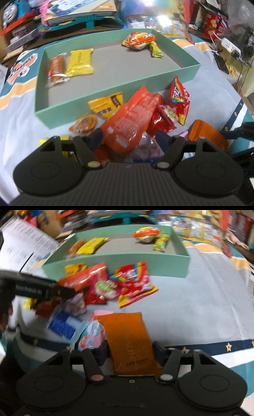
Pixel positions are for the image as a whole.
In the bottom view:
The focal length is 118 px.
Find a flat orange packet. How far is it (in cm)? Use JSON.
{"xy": [130, 336], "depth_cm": 14.2}
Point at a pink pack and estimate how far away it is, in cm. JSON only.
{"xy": [92, 336], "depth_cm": 17.0}
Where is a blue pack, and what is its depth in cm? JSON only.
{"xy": [63, 325], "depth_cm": 18.2}
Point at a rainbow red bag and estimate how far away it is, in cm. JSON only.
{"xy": [133, 283], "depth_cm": 20.3}
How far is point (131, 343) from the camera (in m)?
0.136
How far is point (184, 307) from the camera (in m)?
0.199
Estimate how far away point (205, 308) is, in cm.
19.3
